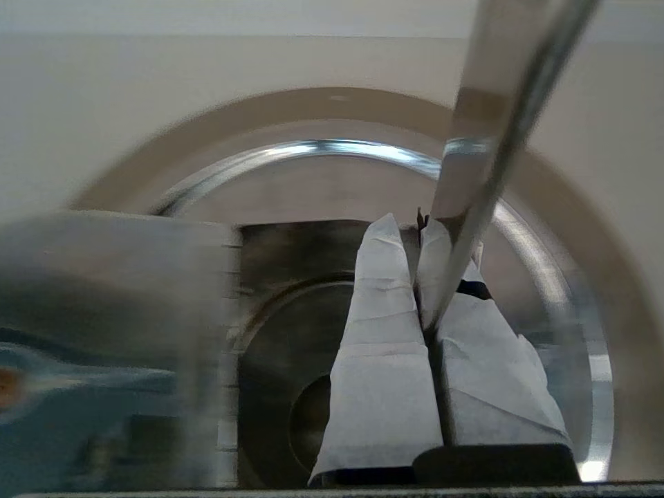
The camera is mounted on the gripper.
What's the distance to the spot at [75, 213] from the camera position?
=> 21.4 centimetres
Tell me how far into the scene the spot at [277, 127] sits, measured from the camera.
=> 23.3 centimetres
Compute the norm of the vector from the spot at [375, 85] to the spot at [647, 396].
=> 21.1 centimetres
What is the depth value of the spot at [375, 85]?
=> 25.0 centimetres
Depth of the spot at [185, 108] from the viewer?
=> 24.6 centimetres
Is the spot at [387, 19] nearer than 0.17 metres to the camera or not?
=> no
